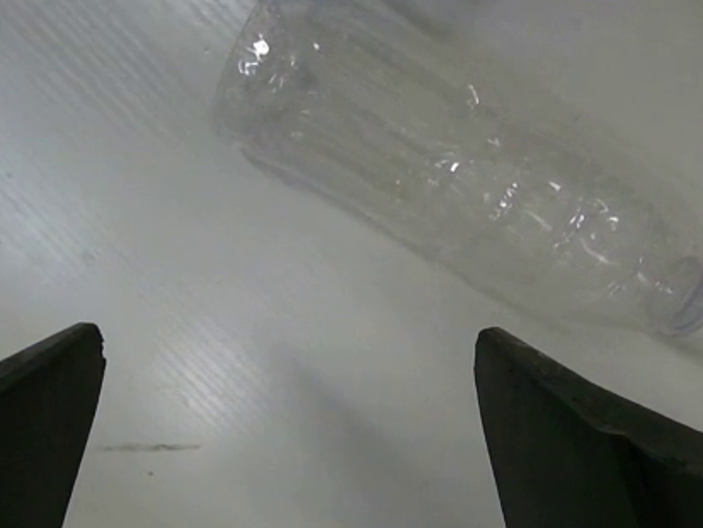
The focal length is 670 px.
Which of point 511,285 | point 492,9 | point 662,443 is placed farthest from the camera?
point 511,285

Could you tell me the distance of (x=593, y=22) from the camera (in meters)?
0.263

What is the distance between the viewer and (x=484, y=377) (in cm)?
14.4

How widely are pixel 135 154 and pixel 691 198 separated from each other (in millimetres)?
227

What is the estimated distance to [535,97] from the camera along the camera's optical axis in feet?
0.878

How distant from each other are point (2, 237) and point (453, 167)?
0.189 m

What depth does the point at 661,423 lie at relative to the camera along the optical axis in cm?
9.4

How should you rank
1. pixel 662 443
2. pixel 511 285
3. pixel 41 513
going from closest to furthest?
pixel 662 443 → pixel 41 513 → pixel 511 285

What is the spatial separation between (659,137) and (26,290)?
268 mm

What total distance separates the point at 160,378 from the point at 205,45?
141 millimetres

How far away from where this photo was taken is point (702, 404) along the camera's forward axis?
11.66 inches

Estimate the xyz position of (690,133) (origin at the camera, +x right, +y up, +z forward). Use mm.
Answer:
(135, 52, 273)

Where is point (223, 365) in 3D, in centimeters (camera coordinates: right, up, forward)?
(-5.5, -4.3, 28.5)

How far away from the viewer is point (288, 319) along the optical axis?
0.926ft

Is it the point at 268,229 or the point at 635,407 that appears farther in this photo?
the point at 268,229

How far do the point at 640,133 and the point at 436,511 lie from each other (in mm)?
183

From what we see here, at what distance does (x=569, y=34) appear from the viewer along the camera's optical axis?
0.864 ft

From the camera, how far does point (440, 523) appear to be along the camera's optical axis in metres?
0.304

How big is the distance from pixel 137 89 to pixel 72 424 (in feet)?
0.554

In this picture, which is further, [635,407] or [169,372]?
[169,372]

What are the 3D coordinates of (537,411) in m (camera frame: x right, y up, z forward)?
(0.030, -0.024, 0.110)

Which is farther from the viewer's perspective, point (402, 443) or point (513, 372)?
point (402, 443)

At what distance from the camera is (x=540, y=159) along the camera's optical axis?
27.2cm
